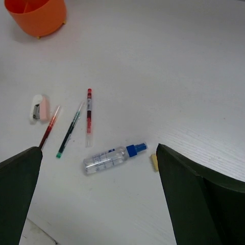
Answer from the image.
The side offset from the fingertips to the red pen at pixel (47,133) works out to 126mm to the left.
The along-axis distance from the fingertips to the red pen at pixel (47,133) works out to 199mm.
